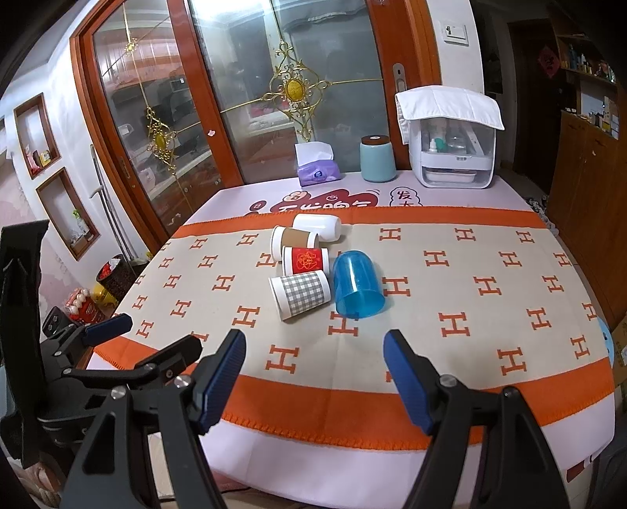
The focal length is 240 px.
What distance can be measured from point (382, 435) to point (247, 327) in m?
0.275

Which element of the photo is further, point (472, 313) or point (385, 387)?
point (472, 313)

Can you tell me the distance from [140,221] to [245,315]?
1255 millimetres

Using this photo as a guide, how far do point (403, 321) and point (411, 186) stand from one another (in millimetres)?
474

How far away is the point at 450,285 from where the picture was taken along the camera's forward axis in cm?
36.8

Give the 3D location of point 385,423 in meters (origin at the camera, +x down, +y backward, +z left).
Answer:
(0.188, -0.240, -0.087)

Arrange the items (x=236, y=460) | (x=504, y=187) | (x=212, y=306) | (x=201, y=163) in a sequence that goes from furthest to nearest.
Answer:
(x=201, y=163)
(x=504, y=187)
(x=212, y=306)
(x=236, y=460)

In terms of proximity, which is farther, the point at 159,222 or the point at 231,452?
the point at 159,222

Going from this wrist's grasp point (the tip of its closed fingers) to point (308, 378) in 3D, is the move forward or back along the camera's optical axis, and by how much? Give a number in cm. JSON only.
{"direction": "forward", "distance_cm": 17.9}

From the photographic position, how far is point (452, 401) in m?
0.065

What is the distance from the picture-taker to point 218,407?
0.077 meters

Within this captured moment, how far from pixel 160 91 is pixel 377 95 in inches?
39.49

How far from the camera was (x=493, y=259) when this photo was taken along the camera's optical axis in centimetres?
38.2

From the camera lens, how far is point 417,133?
51.8cm

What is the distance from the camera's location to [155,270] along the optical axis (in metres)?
0.597

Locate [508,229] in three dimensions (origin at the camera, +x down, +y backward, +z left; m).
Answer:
(-0.097, -0.430, -0.466)

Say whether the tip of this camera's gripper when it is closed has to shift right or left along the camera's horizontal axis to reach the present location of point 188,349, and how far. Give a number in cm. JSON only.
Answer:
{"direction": "left", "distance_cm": 8.5}

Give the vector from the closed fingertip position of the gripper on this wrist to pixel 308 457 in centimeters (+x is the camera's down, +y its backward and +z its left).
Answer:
(19.3, -9.7, 0.8)

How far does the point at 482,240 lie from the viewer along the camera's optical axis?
1.392 feet

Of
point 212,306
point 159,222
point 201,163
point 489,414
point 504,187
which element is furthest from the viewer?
point 159,222

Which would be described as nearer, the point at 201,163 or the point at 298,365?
the point at 298,365

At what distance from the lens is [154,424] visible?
0.063m

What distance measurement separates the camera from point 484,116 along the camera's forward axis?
41.1 cm

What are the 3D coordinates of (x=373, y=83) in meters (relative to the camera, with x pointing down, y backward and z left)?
(-0.605, -0.591, -0.191)

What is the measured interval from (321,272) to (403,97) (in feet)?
1.655

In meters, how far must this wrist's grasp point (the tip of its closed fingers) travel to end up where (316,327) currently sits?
0.245

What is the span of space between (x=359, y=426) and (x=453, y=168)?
649 millimetres
